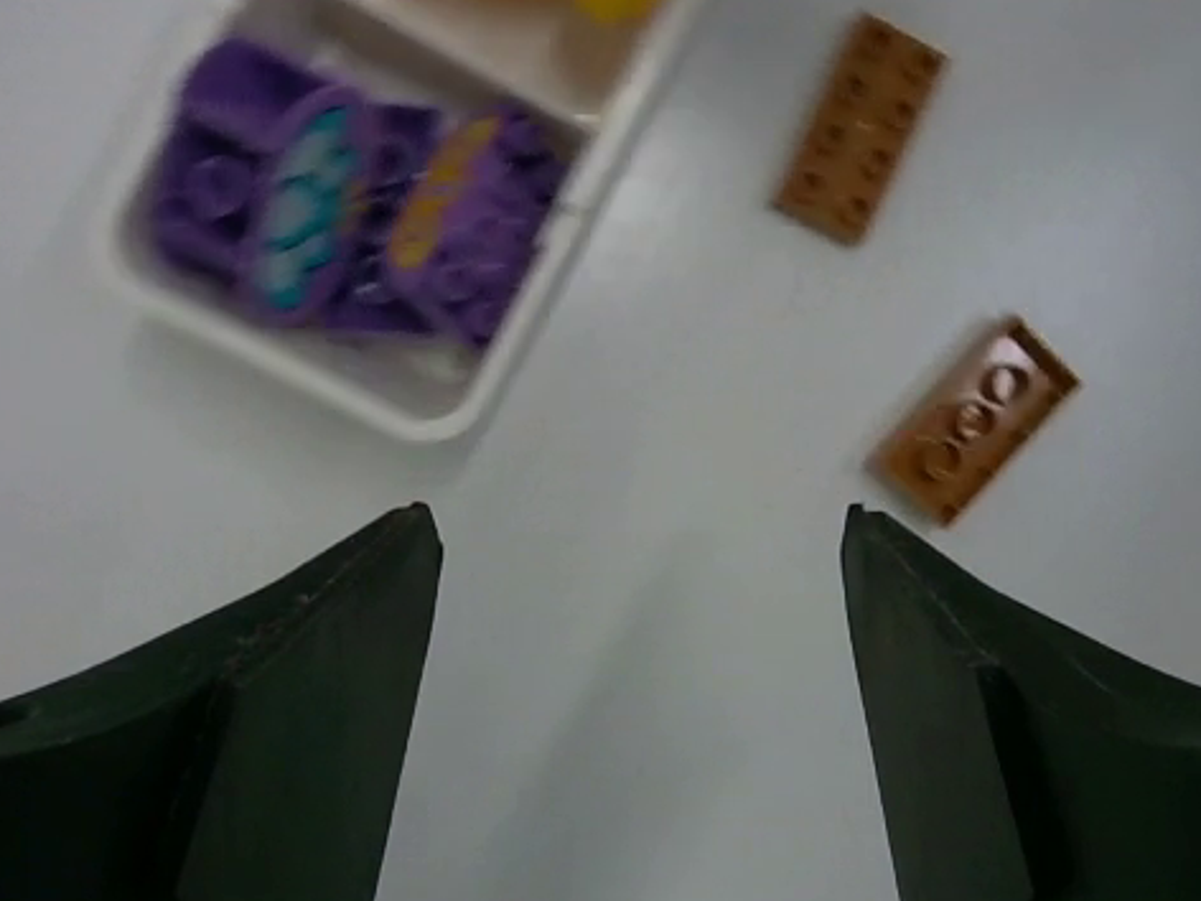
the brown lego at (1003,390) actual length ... 0.064 m
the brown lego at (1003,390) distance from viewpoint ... 0.313 m
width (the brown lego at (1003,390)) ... 0.033 m
